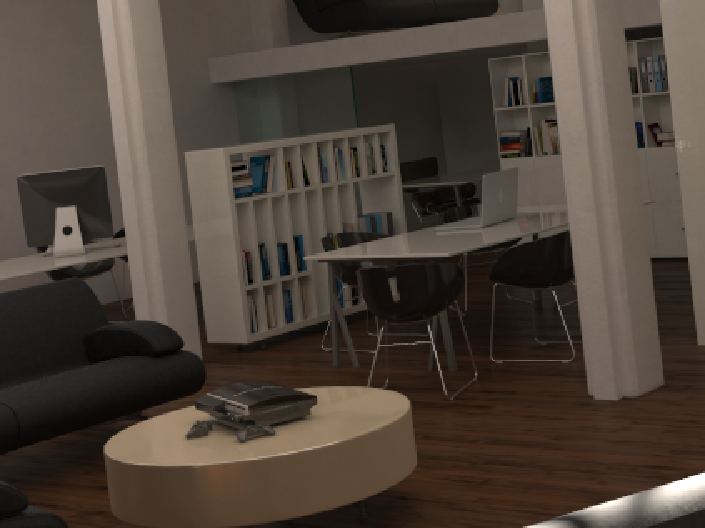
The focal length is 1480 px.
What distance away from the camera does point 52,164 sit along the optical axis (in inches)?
728

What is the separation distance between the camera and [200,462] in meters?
7.34

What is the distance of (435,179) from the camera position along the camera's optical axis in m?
20.7

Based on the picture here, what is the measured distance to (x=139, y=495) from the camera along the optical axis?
753cm

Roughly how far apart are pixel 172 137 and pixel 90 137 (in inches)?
234

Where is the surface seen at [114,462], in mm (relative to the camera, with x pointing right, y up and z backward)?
(-1185, -983, -7691)

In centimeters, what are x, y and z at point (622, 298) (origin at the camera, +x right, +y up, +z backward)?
(181, -24, -989)

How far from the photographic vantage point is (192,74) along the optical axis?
20.1m

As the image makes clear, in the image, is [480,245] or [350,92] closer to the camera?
[480,245]

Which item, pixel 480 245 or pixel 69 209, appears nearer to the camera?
pixel 480 245

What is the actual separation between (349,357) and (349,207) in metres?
2.31

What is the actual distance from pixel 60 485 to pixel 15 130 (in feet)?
30.0

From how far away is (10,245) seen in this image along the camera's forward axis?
18.1m

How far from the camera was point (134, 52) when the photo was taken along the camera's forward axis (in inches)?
508

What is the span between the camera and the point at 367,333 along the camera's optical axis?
14078 mm

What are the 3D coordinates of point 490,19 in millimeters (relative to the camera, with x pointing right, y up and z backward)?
(1601, 2842, -16955)

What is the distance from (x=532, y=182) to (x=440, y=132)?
21.7ft

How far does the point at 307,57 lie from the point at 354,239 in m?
5.88

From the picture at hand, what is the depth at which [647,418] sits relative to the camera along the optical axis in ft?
30.7

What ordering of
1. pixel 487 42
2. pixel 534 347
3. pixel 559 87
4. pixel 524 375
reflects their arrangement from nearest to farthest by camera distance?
pixel 559 87 < pixel 524 375 < pixel 534 347 < pixel 487 42

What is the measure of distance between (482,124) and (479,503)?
15817 mm

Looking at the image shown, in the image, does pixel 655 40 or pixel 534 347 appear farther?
pixel 655 40

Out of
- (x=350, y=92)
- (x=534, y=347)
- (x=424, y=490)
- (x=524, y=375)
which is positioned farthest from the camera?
(x=350, y=92)
